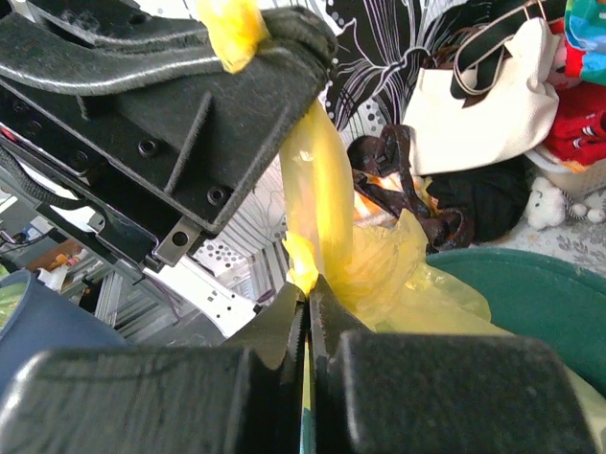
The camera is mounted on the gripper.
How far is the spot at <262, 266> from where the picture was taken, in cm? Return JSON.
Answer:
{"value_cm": 87.4}
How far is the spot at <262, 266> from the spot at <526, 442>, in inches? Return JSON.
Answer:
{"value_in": 33.7}
